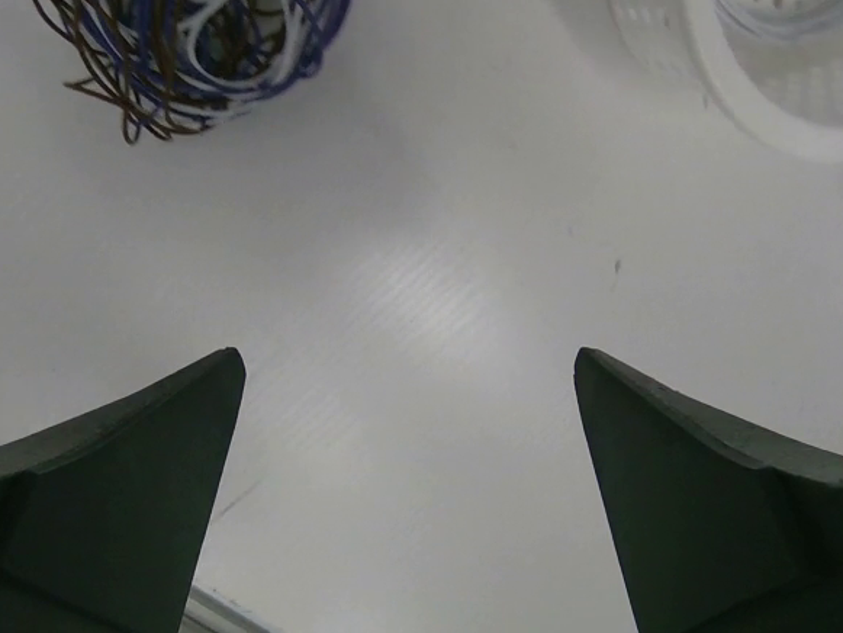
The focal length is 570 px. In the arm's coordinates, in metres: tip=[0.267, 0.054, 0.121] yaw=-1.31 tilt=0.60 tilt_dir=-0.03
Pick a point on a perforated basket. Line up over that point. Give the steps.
Perforated basket: at (759, 70)
Going straight down, the gripper lands at: (342, 261)
Offset right in the picture ~ 0.186 m
Offset up in the picture ~ 0.085 m
Picture right, in the arm's axes = (cos(yaw), sin(yaw)) = (cos(-1.31), sin(-1.31)) = (0.258, -0.966)
Picture up, in the arm's axes = (-sin(yaw), cos(yaw)) = (0.966, 0.258)
Move = offset right * picture right + offset up * picture up = 0.186 * (0.258, -0.966) + 0.085 * (0.966, 0.258) = (0.130, -0.158) m
New position = tip + move = (0.267, 0.054) + (0.130, -0.158) = (0.397, -0.104) m
Distance to move = sqrt(0.130**2 + (-0.158)**2) = 0.205 m
Lined up to begin with (within 0.02 m)? 0.205 >= 0.02, so no
